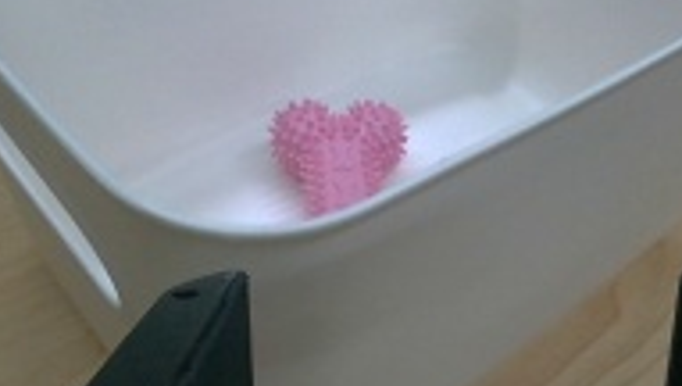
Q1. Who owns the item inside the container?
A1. Can't tell from the photo.

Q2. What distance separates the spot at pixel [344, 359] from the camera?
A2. 0.182m

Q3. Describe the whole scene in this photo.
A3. A pink, heart-shaped object covered in small spikes sits inside a white bin with rounded corners. The bin rests on a light wood-like surface, and dark gripper parts show at the bottom and right edges of the view.

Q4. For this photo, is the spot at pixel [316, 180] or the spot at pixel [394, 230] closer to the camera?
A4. the spot at pixel [394, 230]

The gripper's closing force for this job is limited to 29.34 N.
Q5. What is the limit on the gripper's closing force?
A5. The closing force is limited to 29.34 N.

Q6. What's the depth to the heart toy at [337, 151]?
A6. 0.319m

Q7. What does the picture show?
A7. It shows a spiky pink heart-shaped item inside a white container on a wooden-looking surface.

